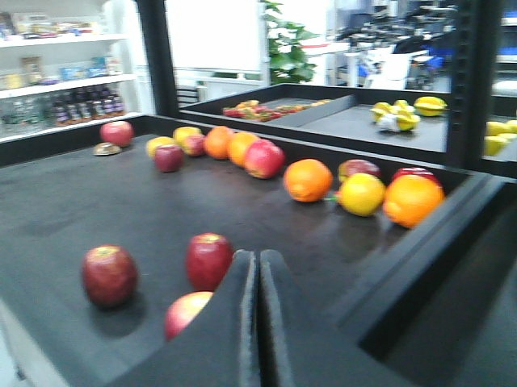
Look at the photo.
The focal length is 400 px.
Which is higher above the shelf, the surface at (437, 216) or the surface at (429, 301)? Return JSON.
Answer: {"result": "surface at (437, 216)"}
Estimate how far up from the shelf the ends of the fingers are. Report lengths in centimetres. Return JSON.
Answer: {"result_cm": 28.4}
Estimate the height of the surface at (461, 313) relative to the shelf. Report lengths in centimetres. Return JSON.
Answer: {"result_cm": 0.0}
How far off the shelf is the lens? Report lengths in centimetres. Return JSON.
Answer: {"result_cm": 35.6}
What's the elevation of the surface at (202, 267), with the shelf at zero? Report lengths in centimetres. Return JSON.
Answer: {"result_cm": 5.5}
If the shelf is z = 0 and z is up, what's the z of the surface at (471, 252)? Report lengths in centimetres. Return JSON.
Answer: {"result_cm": 1.5}
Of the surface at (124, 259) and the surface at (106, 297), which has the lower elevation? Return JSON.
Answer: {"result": "surface at (106, 297)"}
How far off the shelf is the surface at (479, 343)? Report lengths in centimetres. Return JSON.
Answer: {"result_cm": 0.0}
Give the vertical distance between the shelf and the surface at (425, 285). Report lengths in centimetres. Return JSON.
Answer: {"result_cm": 4.5}
